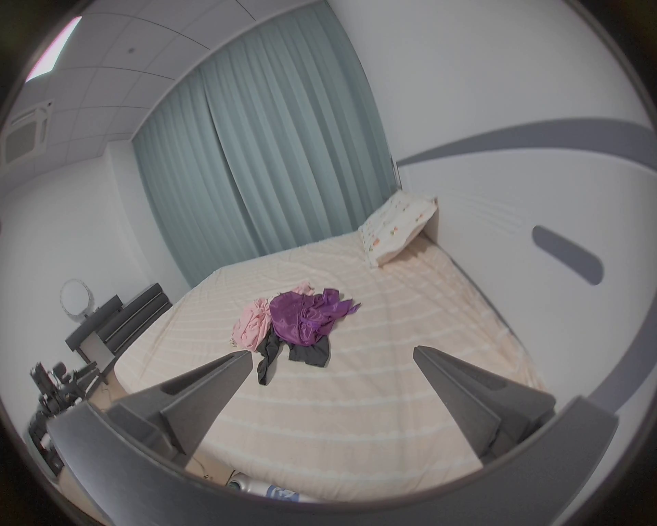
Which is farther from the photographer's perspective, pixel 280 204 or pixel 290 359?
pixel 280 204

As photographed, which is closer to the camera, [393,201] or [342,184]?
[393,201]

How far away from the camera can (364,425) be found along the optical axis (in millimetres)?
274

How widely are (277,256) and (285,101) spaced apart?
57.86 inches

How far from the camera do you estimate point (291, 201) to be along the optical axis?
5.595 feet

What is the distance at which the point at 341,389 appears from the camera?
36.5 centimetres

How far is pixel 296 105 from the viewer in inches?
50.49

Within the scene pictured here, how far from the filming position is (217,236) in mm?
2028

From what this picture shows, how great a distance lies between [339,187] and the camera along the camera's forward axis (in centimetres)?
158.8

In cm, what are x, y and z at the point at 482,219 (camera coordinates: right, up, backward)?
(40.5, 11.6, -36.5)

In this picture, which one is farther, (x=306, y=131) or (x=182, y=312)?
(x=306, y=131)

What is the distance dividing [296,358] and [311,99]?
1921 mm

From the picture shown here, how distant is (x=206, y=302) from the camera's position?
108.4 cm

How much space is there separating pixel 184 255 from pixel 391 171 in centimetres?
301.1

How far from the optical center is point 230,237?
1.997 meters

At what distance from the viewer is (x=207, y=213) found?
1904mm

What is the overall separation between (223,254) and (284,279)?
1.610 metres

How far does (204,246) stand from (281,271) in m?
1.726

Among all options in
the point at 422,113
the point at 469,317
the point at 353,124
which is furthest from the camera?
the point at 353,124

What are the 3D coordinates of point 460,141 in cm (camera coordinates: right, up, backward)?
(36.9, 33.9, -35.9)

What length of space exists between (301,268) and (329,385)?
0.761 metres

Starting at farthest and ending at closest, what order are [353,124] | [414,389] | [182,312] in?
1. [353,124]
2. [182,312]
3. [414,389]

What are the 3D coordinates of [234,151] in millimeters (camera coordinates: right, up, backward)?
(-986, 1172, -1539)
